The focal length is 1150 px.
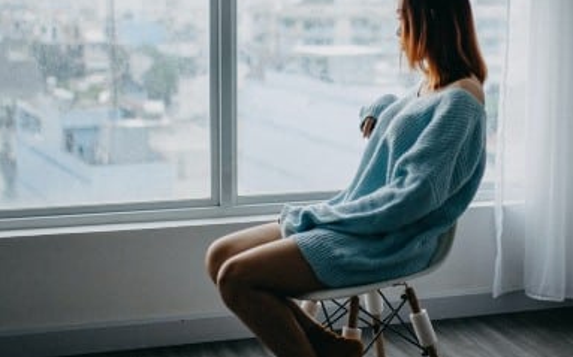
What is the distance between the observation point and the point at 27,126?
3.80 m

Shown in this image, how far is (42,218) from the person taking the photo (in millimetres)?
3829

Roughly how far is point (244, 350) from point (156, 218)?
533 millimetres

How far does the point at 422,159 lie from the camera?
9.44ft

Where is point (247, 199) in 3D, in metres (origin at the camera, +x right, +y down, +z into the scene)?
(-0.13, 0.07, 4.05)

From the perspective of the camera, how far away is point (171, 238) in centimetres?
388

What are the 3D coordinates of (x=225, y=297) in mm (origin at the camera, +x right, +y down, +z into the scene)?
(-152, 300, 2919)

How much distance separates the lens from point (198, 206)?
3999 mm

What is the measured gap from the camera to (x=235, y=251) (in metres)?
3.14

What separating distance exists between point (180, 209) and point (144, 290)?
0.30m

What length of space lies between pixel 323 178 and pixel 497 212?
2.10 ft

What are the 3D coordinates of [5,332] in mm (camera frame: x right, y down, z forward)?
(-883, 487, 3758)

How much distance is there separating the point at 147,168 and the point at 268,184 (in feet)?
1.42

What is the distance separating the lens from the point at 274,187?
13.5 feet

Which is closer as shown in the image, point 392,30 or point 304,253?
point 304,253

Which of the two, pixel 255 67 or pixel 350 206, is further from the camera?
pixel 255 67

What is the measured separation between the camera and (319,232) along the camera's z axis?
9.63 ft

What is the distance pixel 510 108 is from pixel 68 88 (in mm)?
1527

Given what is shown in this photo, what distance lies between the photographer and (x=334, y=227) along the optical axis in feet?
9.65

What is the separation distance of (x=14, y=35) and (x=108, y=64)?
31cm
